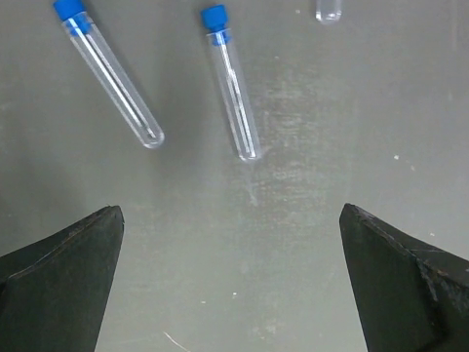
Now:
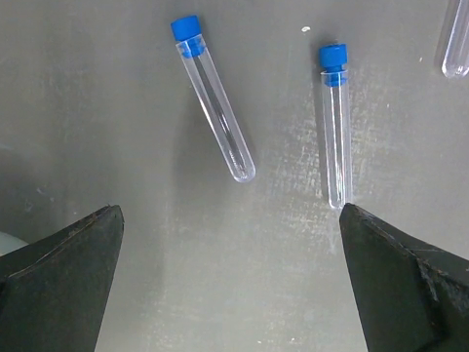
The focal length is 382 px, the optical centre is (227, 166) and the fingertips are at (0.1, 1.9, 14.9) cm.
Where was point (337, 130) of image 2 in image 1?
[233, 86]
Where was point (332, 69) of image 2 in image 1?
[215, 29]
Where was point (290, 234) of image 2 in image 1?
[210, 192]
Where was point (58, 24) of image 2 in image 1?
out of view
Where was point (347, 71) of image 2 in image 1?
[230, 30]
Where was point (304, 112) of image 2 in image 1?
[199, 74]
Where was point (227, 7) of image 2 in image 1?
out of view
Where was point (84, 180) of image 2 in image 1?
out of view
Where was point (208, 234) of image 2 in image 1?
[132, 204]
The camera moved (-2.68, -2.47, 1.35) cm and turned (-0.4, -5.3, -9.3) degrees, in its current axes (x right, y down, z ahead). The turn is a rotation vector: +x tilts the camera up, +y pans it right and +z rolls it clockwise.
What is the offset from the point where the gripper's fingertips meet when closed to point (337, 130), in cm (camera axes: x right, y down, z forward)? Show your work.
In image 1: (233, 86)
Lens distortion: small
With the camera's turn undone = (233, 86) rotated by (0.4, 5.3, 9.3) degrees = (282, 88)
Shift in x = 282 - 337 = -55 px
Pixels from centre = 282 - 227 = 55 px
Depth = (focal length * move right - pixels from centre * move ahead) / shift = (382 * (-2.68) - 55 * 1.35) / (-55) = (-1023.76 - 74.25) / (-55) = -1098.01 / (-55) = 20.0 cm
Right of the camera = (x - centre x) * depth / focal length = (337 - 227) * 20.0 / 382 = 5.8 cm
Down from the camera = (y - centre y) * depth / focal length = (130 - 166) * 20.0 / 382 = -1.9 cm
Offset = (right, down, depth) - fingertips = (5.8, -1.9, 20.0) - (0.1, 1.9, 14.9) = (5.7, -3.8, 5.1) cm
Between the fingers? no
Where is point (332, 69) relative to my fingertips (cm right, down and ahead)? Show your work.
In image 1: (215, 29)
Lens distortion: small
With the camera's turn undone = (215, 29) rotated by (0.4, 5.3, 9.3) degrees = (273, 28)
Shift in x = 273 - 332 = -59 px
Pixels from centre = 273 - 227 = 46 px
Depth = (focal length * move right - pixels from centre * move ahead) / shift = (382 * (-2.68) - 46 * 1.35) / (-59) = (-1023.76 - 62.1) / (-59) = -1085.86 / (-59) = 18.4 cm
Right of the camera = (x - centre x) * depth / focal length = (332 - 227) * 18.4 / 382 = 5.1 cm
Down from the camera = (y - centre y) * depth / focal length = (69 - 166) * 18.4 / 382 = -4.7 cm
Offset = (right, down, depth) - fingertips = (5.1, -4.7, 18.4) - (0.1, 1.9, 14.9) = (5.0, -6.6, 3.5) cm
Between the fingers? no
